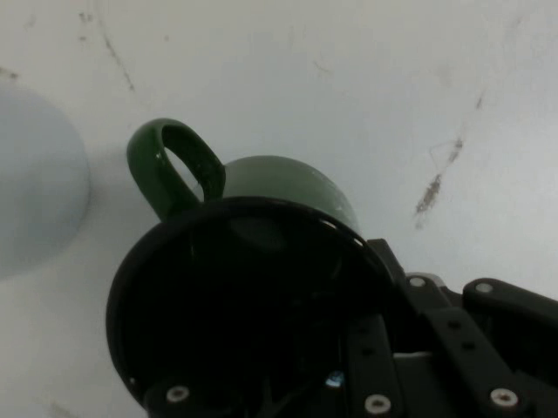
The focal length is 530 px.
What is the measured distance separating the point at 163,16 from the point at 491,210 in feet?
0.62

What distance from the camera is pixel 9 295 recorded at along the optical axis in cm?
27.7

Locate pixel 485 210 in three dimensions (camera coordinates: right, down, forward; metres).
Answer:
(0.100, 0.001, 0.259)

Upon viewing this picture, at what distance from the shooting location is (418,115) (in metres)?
0.26

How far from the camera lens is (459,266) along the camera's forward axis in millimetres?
261

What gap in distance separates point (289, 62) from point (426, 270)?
0.12 meters

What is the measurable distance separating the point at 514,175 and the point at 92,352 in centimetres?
23.0

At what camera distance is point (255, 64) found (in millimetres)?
266

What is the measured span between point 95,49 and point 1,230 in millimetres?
106

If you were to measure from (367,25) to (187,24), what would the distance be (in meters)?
0.09

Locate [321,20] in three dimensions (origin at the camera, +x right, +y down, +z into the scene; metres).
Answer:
(0.021, -0.094, 0.264)

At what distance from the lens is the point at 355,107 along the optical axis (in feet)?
0.86

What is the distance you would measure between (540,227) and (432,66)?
0.309 ft

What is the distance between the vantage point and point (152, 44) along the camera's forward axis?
0.886 feet

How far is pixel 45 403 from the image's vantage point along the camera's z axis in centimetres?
27.7

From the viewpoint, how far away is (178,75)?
0.884ft

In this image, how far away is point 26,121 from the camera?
0.28 meters

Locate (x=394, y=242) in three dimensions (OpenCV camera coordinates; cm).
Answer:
(5.7, 1.7, 26.3)
